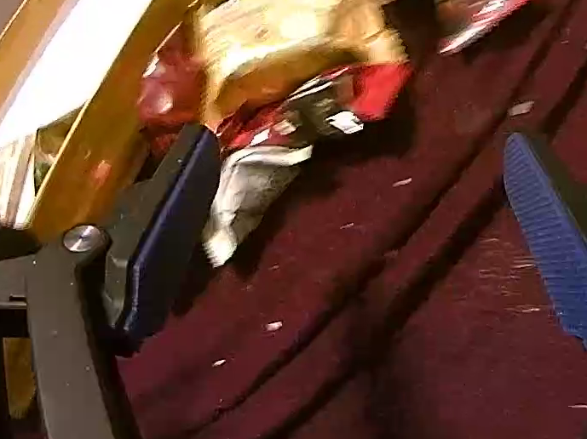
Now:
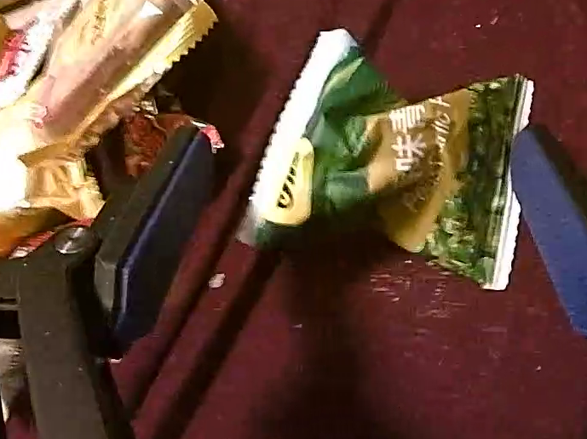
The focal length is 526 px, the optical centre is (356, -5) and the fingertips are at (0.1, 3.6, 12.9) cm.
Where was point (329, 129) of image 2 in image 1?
out of view
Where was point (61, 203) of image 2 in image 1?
[357, 46]
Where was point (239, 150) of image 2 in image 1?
[549, 3]
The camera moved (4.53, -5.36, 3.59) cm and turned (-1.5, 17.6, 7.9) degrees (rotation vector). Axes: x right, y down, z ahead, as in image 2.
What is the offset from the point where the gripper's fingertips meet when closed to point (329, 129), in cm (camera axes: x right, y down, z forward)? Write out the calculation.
In image 1: out of view, so can't triangulate
Depth ≈ 10.7 cm
Right of the camera = (x − centre x) × depth / focal length = (329 − 356) × 10.7 / 526 = -0.5 cm
Down from the camera = (y − centre y) × depth / focal length = (129 − (-5)) × 10.7 / 526 = 2.7 cm
From the fingertips = (right, down, depth) − fingertips = (-0.5, 2.7, 10.7) − (0.1, 3.6, 12.9) = (-0.6, -0.9, -2.2) cm
Between the fingers? maybe
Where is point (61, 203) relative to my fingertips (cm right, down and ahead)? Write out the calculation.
In image 1: (357, 46)
Lens distortion: too large to triangulate
Depth ≈ 14.8 cm
Right of the camera ≈ -10.0 cm
Down from the camera ≈ 7.1 cm
From the fingertips = (right, down, depth) − fingertips = (-10.0, 7.1, 14.8) − (0.1, 3.6, 12.9) = (-10.1, 3.5, 1.9) cm
Between the fingers? no
